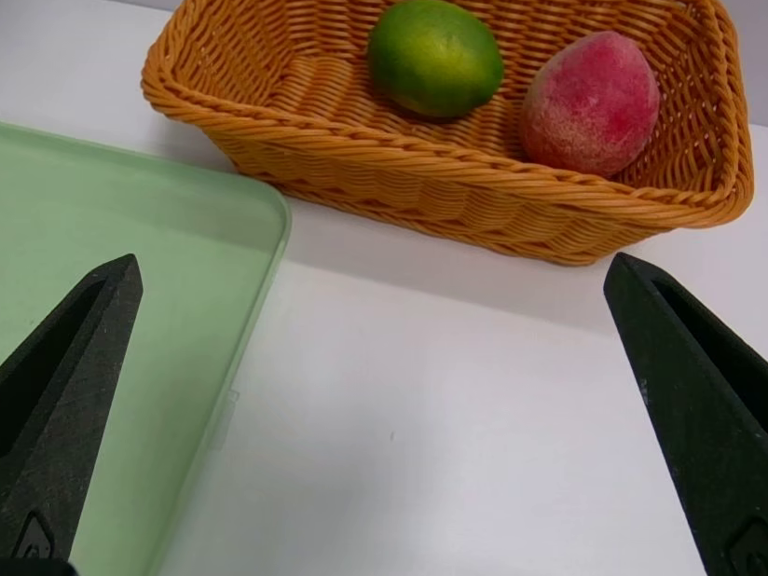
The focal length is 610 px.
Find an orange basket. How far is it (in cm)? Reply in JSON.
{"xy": [253, 68], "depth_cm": 38.9}
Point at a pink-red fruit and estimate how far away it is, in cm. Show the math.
Pixel: (589, 116)
Edge pixels: (528, 89), (657, 112)
Size in the image = sqrt((657 - 528)^2 + (112 - 89)^2) = 131 px
Real size: about 6.8 cm
Distance from the camera = focal length * real size / size in the image = 610 * 6.8 / 131 = 31.7 cm
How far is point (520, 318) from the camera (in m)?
0.326
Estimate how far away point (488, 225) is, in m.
0.323
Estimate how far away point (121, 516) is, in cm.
26.4
